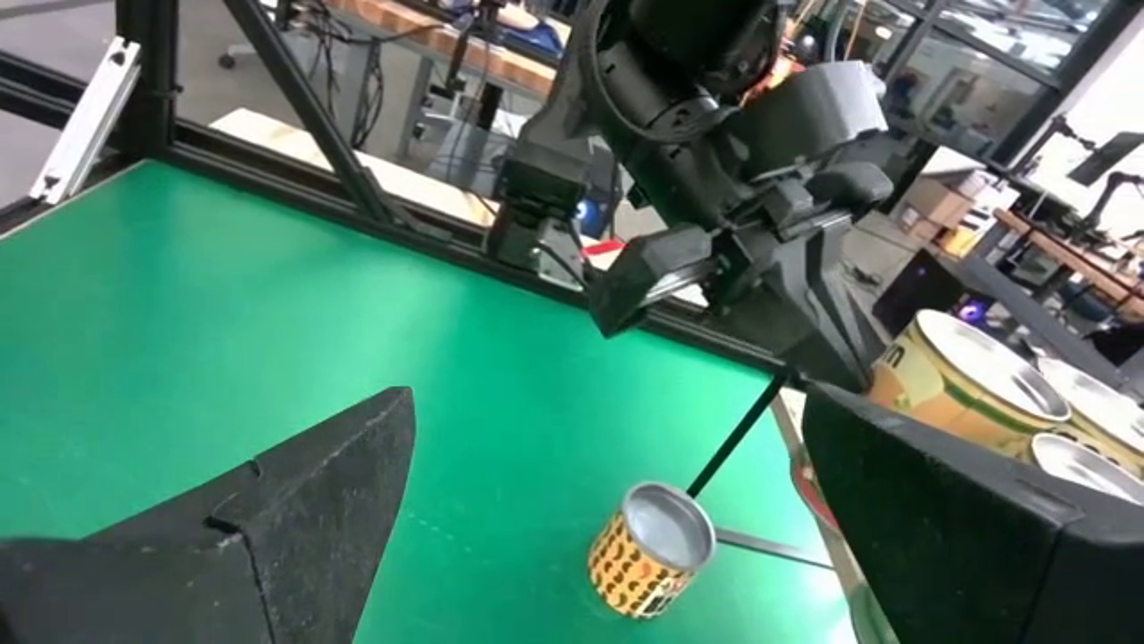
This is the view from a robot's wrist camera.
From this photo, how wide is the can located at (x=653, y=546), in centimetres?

5.8 centimeters or so.

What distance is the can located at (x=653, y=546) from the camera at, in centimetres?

The can located at (x=653, y=546) sits about 34.5 centimeters away.

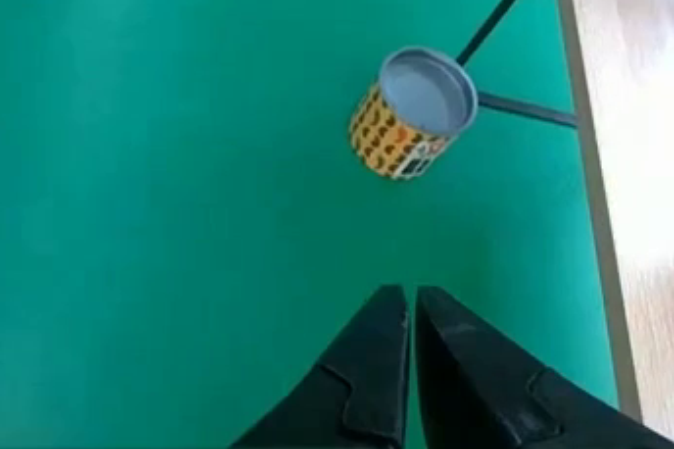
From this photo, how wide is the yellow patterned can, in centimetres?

5.6 centimeters or so.

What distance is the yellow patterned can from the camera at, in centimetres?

The yellow patterned can sits about 37.7 centimeters away.

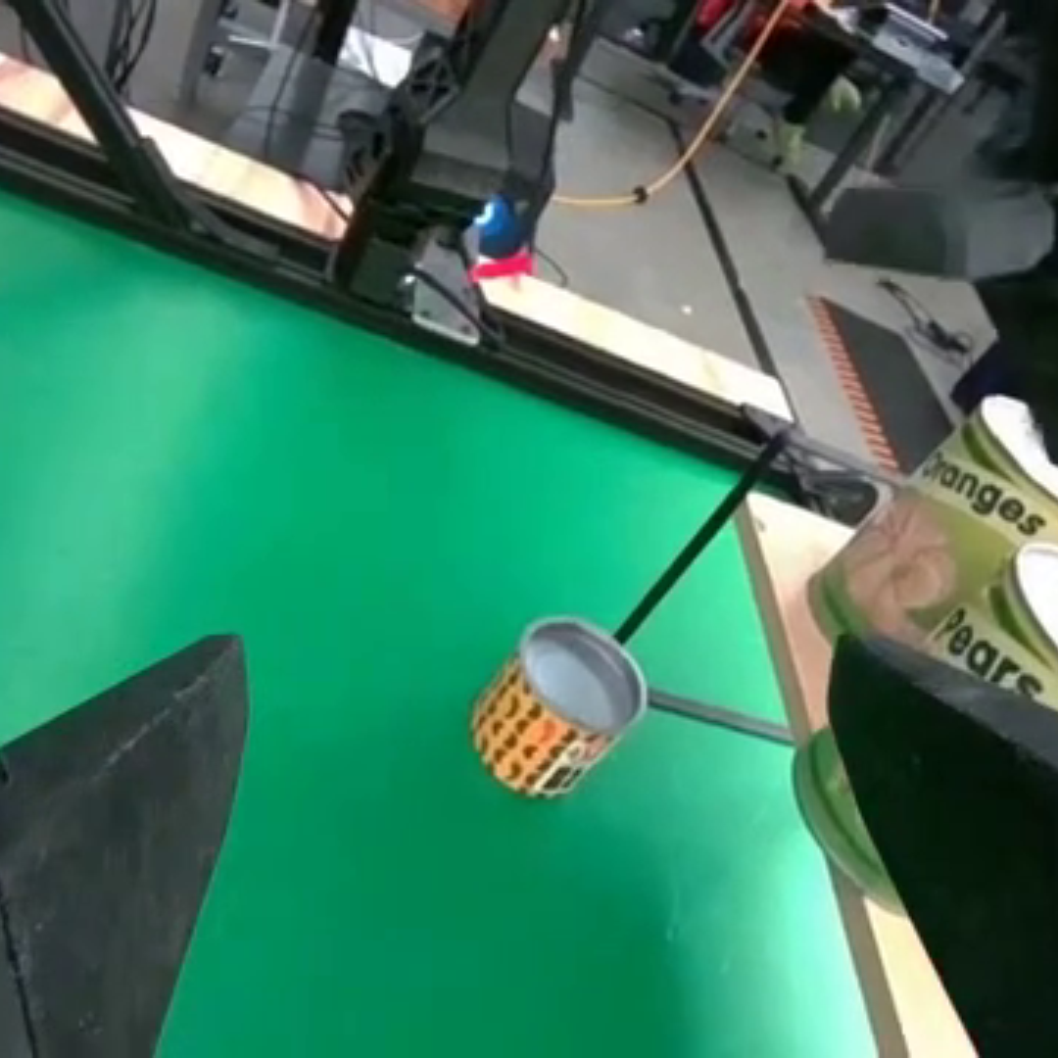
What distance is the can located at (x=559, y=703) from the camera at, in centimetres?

The can located at (x=559, y=703) sits about 42.2 centimeters away.

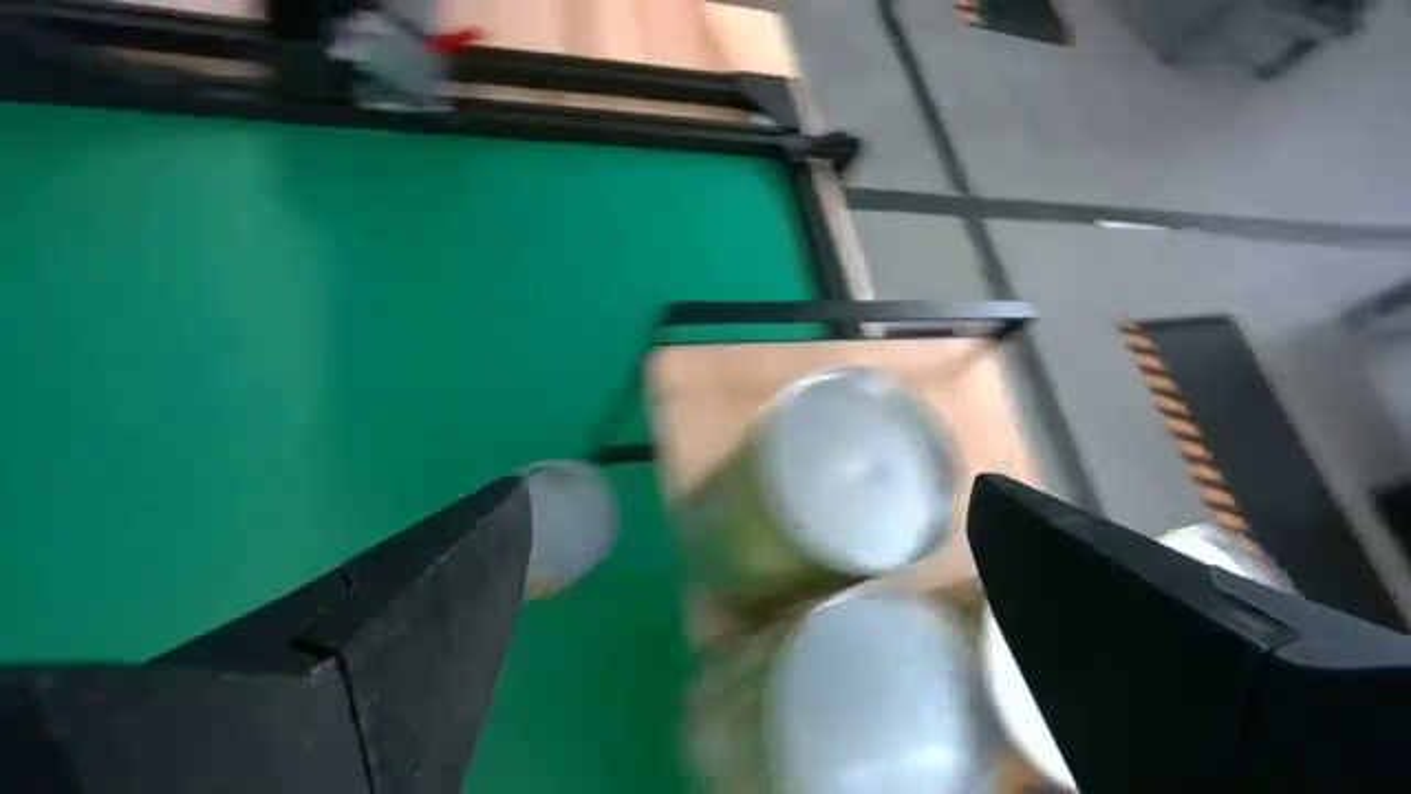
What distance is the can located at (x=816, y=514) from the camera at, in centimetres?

The can located at (x=816, y=514) sits about 21.6 centimeters away.

